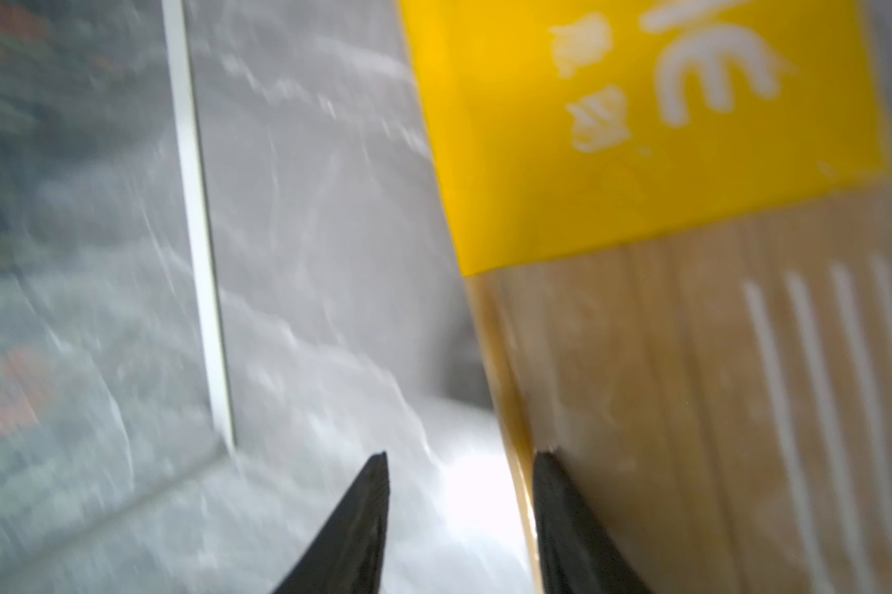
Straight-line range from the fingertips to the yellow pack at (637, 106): 9 cm.
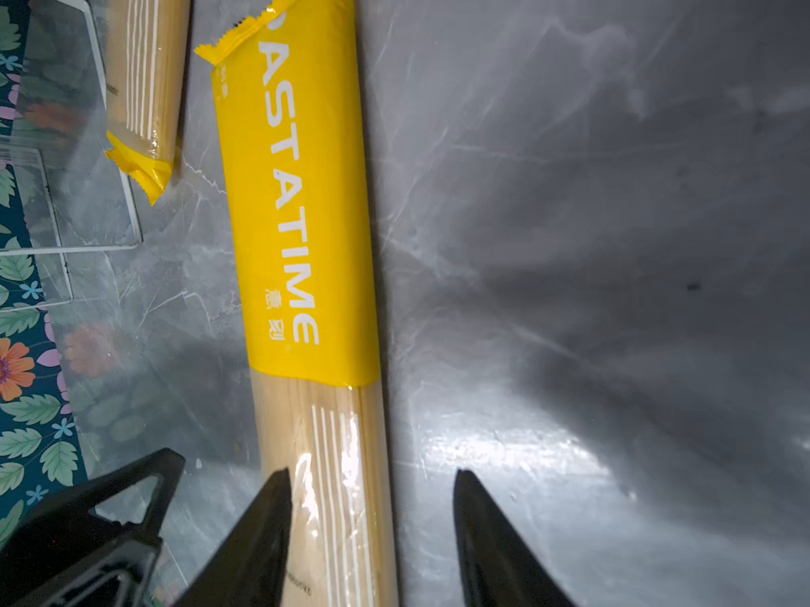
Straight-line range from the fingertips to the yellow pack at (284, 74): 14 cm.
